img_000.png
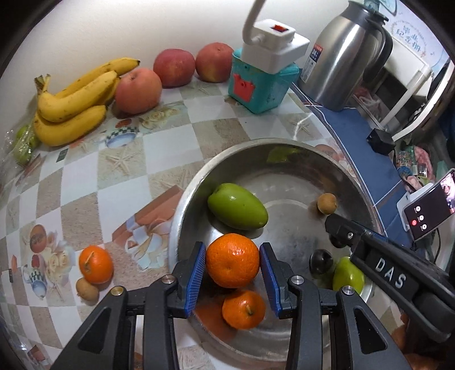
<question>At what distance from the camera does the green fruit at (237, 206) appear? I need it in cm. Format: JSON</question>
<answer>{"answer_cm": 14.8}</answer>
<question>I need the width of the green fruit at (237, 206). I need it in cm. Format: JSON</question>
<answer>{"answer_cm": 3.7}</answer>
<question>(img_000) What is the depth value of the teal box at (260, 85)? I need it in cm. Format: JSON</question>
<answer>{"answer_cm": 19.2}</answer>
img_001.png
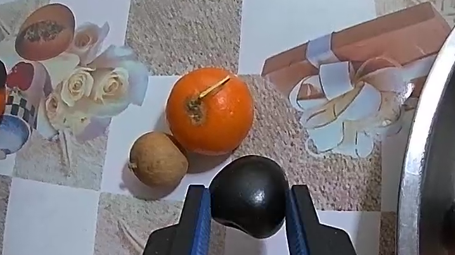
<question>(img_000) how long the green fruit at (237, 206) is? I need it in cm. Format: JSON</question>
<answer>{"answer_cm": 5.5}</answer>
